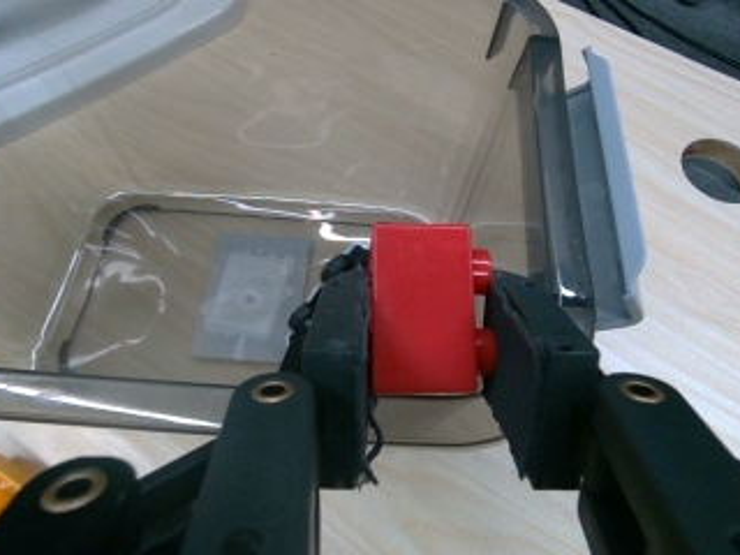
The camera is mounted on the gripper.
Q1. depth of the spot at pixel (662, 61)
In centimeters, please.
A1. 34.5 centimeters

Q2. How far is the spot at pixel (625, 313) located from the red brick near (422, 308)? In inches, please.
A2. 2.4 inches

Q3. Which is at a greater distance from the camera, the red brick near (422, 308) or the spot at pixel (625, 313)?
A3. the spot at pixel (625, 313)

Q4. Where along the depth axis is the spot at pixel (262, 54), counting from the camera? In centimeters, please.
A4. 34.4 centimeters

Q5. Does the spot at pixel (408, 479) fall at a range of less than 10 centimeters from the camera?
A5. no

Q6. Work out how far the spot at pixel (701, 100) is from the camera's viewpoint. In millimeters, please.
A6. 328 millimeters

